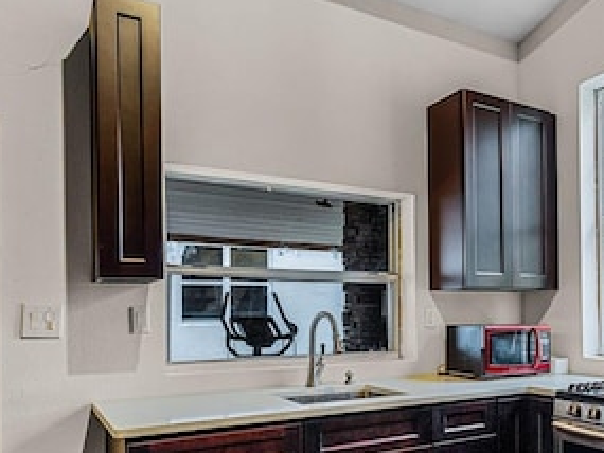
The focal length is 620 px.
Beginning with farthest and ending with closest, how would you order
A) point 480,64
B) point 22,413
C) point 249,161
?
point 480,64 > point 249,161 > point 22,413

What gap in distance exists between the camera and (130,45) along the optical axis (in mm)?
2546

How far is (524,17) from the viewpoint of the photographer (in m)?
3.69

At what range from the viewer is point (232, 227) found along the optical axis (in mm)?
3046

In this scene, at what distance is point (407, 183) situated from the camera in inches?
135

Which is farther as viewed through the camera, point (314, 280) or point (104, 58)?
point (314, 280)

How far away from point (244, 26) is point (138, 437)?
194cm

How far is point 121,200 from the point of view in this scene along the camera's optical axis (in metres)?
2.48

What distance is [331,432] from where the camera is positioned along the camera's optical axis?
2315 mm

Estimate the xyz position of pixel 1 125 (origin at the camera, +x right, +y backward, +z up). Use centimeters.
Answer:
(-110, -262, 36)

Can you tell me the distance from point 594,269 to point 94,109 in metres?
2.61

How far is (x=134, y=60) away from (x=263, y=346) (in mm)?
1358

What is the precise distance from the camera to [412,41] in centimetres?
353

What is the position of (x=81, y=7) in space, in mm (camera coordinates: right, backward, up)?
(-857, -2817, 862)

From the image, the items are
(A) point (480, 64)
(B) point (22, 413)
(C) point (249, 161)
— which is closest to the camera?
(B) point (22, 413)

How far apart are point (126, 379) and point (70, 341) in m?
0.27

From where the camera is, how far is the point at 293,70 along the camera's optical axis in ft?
10.5

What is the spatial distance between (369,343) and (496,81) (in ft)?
5.91

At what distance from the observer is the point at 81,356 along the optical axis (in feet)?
8.58

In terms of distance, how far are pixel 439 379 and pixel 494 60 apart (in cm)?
200

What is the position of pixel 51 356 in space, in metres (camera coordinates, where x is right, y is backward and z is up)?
(-0.96, -2.56, -0.52)

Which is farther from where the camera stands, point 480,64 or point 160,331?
point 480,64
